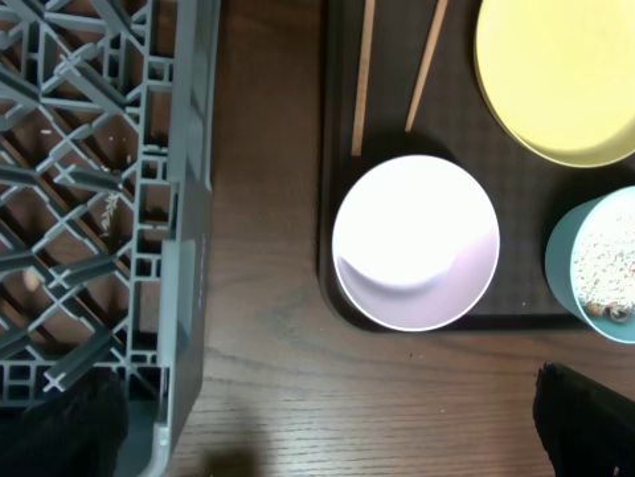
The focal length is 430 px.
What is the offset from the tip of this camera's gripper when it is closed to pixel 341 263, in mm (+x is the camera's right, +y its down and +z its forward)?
(17, -17, 207)

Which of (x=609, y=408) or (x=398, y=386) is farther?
(x=398, y=386)

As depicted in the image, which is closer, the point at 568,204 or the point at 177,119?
the point at 177,119

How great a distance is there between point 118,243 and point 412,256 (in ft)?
0.709

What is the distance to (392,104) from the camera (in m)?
0.330

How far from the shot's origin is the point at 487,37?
0.337 meters

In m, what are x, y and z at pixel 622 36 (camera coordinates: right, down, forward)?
(0.257, -0.170, 0.355)

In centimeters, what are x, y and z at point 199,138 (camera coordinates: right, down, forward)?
(-6.7, -5.6, 24.3)

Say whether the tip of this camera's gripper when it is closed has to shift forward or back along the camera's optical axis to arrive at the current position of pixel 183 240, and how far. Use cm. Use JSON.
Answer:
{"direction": "forward", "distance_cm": 12.5}

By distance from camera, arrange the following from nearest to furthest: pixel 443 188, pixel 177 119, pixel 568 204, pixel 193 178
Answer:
1. pixel 177 119
2. pixel 193 178
3. pixel 443 188
4. pixel 568 204

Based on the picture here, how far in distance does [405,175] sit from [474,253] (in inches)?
2.97

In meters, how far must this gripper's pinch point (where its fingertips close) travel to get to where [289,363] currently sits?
0.245

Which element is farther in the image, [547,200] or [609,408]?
[547,200]

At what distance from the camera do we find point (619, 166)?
1.194ft

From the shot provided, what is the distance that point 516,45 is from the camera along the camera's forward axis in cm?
34.2

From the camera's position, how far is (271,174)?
322 millimetres

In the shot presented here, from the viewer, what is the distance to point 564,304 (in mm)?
354

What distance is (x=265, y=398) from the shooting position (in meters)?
0.330

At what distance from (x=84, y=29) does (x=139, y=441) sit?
0.260m

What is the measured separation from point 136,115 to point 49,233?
0.323ft

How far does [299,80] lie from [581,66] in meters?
0.236

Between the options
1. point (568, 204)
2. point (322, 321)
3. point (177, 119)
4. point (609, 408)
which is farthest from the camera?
point (568, 204)

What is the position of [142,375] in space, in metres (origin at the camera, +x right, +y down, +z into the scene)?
(-0.123, 0.096, 0.302)

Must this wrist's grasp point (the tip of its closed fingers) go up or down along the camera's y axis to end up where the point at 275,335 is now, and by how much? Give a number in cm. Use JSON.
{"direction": "down", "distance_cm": 4.0}

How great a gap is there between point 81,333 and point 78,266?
2.96 inches

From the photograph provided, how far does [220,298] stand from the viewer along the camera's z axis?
321 millimetres

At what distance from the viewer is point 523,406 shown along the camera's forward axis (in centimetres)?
36.5
